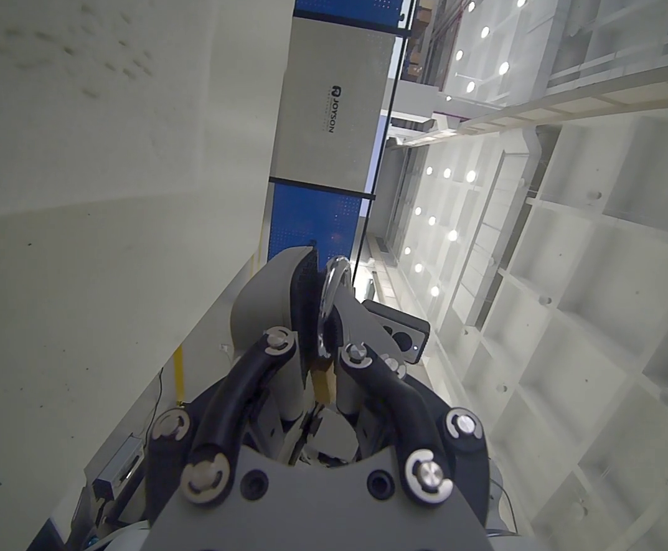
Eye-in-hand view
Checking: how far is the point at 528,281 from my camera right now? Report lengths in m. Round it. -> I'd estimate 5.3 metres.
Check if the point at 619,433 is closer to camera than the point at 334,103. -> No
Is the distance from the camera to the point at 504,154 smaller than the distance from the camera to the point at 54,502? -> No
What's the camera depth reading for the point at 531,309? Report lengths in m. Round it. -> About 5.2 metres from the camera.
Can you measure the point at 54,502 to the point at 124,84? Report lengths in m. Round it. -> Roughly 0.3 metres.
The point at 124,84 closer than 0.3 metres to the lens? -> Yes
